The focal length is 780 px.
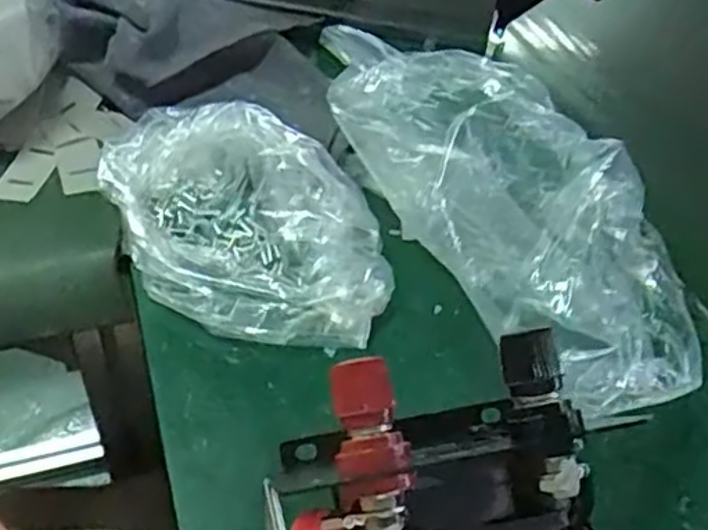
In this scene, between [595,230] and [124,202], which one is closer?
[595,230]

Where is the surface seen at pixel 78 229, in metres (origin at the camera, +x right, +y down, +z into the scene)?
(-0.148, -0.019, 0.421)

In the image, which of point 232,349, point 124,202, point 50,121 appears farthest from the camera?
point 50,121

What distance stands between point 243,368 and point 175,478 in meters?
0.062

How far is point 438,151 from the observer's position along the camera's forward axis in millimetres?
387

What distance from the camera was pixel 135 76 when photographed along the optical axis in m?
0.504

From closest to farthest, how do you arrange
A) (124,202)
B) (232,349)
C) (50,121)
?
1. (232,349)
2. (124,202)
3. (50,121)

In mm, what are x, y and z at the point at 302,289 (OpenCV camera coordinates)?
(-25, 12, 388)

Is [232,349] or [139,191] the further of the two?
[139,191]

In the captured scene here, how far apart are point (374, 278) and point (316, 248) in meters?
0.037

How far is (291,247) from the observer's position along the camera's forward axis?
41.5 centimetres

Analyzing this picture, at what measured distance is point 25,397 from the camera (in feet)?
1.548

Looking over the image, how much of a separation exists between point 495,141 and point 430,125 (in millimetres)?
32

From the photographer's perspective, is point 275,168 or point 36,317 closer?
point 36,317

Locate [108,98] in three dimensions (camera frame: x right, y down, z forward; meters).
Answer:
(-0.161, -0.109, 0.513)

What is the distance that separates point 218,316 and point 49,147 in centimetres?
17.2

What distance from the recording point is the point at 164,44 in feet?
1.668

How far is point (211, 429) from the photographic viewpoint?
1.129 ft

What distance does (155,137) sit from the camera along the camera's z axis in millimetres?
457

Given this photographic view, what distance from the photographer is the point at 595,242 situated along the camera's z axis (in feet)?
1.296

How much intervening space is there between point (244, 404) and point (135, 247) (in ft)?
0.367

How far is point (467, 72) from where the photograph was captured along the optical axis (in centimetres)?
40.2

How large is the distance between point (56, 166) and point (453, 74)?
0.232m
